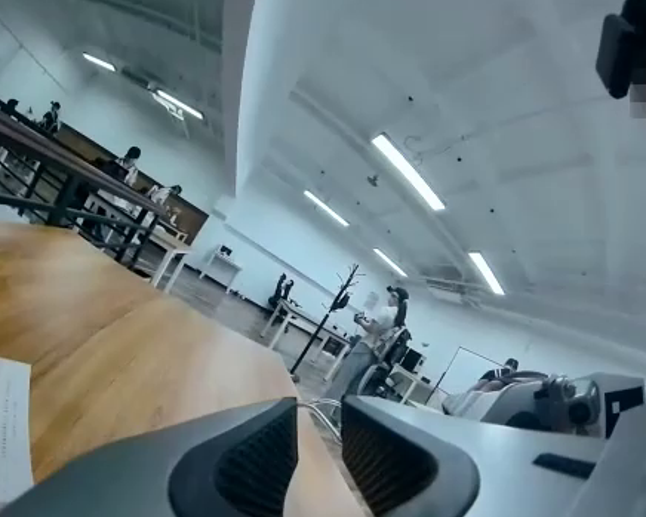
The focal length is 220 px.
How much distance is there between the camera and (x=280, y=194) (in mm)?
5612

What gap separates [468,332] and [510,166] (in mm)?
3625

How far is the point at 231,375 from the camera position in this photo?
484 millimetres

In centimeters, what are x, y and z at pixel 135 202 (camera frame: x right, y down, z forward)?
(-130.6, -43.8, 130.6)

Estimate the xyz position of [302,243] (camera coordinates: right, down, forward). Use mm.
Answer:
(-515, -389, 5802)

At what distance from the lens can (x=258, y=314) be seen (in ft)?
16.46

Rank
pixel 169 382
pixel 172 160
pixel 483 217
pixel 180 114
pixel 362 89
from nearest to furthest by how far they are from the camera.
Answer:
pixel 169 382
pixel 362 89
pixel 483 217
pixel 180 114
pixel 172 160

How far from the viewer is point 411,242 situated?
17.973 ft

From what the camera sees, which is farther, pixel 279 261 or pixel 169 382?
pixel 279 261

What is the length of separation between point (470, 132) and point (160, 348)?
342.7 cm

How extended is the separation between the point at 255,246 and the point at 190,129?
336.0 centimetres

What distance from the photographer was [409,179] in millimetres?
2601

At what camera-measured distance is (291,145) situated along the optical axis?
175.84 inches

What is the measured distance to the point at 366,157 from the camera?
3.54 metres

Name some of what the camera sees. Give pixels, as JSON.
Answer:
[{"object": "wires", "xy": [322, 417]}]

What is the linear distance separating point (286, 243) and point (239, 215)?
1.36 metres

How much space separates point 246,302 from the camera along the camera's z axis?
17.672 feet

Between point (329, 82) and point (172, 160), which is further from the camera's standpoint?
point (172, 160)
